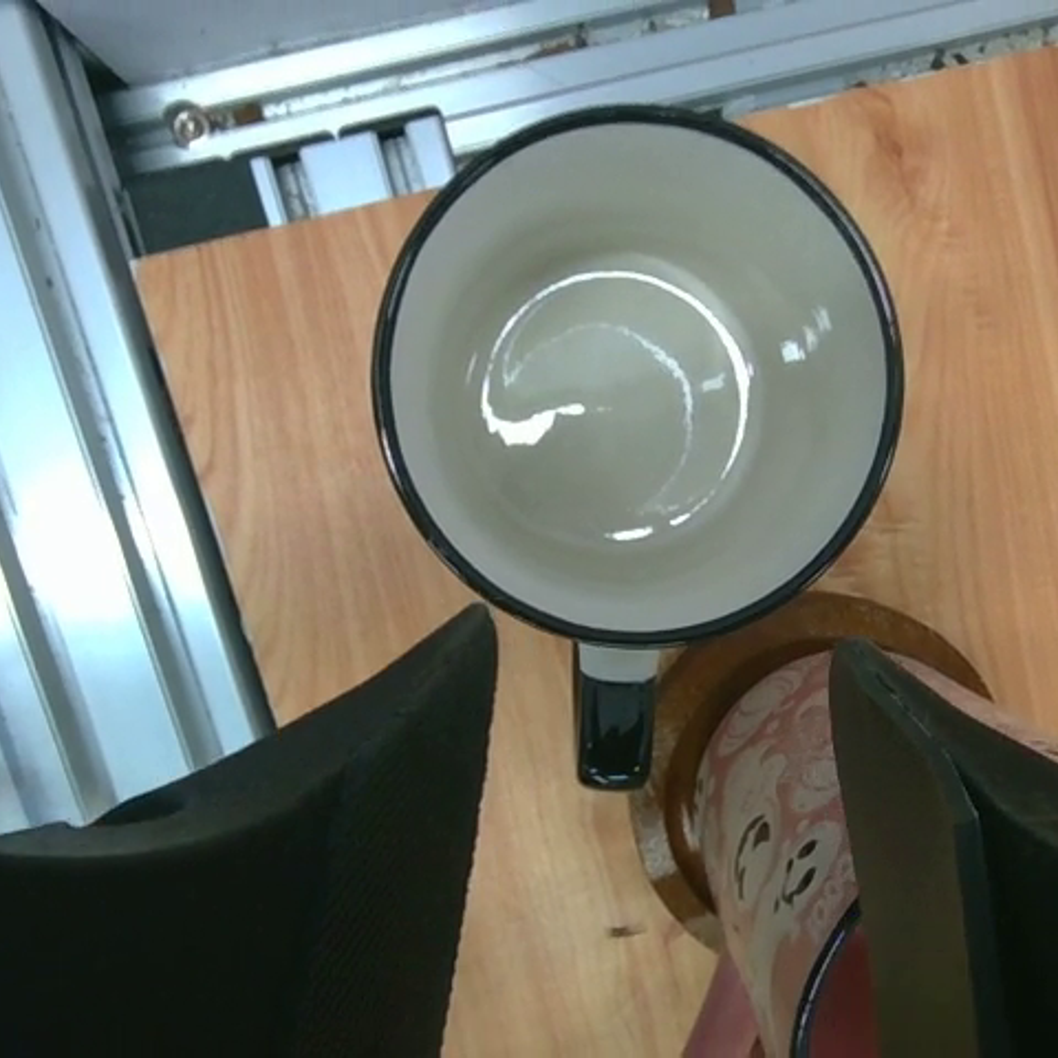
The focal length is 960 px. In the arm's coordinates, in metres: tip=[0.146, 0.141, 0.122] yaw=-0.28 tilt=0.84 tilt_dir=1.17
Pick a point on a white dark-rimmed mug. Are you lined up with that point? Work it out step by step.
White dark-rimmed mug: at (642, 375)
Where the gripper would land if lowered straight down: (655, 644)
Offset right in the image ≈ -0.001 m
Offset up in the image ≈ 0.048 m
Image right, in the arm's axes = (cos(yaw), sin(yaw)) = (cos(-0.28), sin(-0.28)) = (0.961, -0.276)
Image up, in the arm's axes = (-sin(yaw), cos(yaw)) = (0.276, 0.961)
Move = offset right × image right + offset up × image up = -0.001 × (0.961, -0.276) + 0.048 × (0.276, 0.961) = (0.012, 0.046) m
New position = tip + move = (0.146, 0.141) + (0.012, 0.046) = (0.158, 0.187) m
Distance to move = √(0.012² + 0.046²) = 0.048 m
Lined up (within 0.02 m)? 0.048 ≥ 0.02, so no
